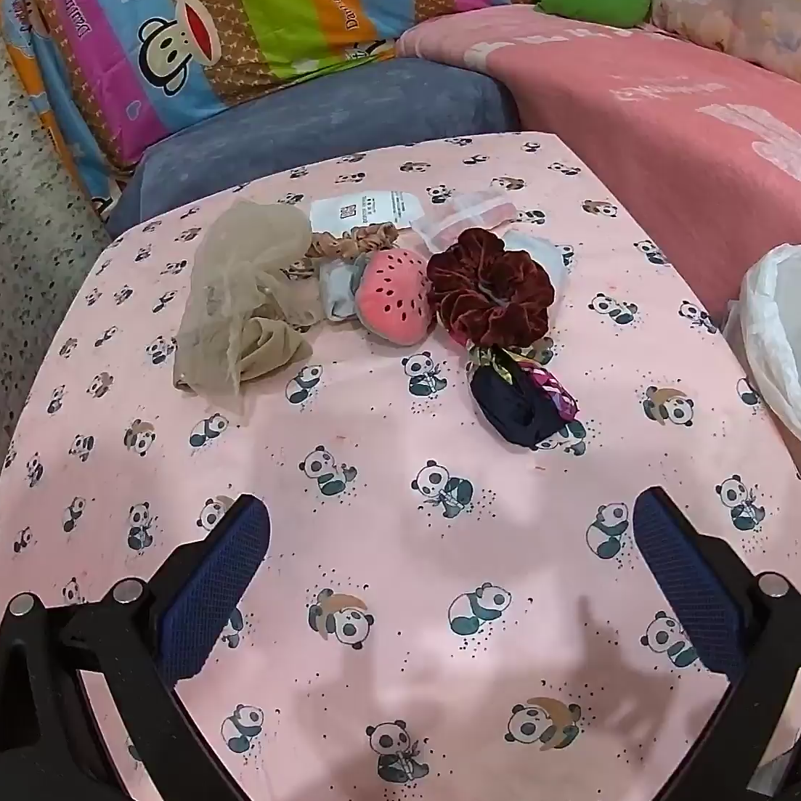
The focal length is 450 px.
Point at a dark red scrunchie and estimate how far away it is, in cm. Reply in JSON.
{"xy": [489, 287], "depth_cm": 28.0}
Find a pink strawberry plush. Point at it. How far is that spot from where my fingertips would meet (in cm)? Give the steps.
Where the fingertips would meet: at (447, 479), depth ≈ 13.1 cm
Pink strawberry plush: at (391, 295), depth ≈ 28.9 cm
Forward = object depth - fingertip depth = 28.9 - 13.1 = 15.8 cm
Right of the fingertips ≈ -3.7 cm
Down from the fingertips ≈ -7.9 cm
Distance = √(forward² + right² + down²) = √(15.8² + (-3.7)² + (-7.9)²) = 18.0 cm
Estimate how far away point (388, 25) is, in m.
0.885
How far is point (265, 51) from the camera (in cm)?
76.8
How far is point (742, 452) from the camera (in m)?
0.232
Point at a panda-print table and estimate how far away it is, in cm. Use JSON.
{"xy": [373, 545], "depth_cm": 22.7}
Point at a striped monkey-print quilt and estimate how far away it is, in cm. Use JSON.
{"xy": [214, 14], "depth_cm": 63.3}
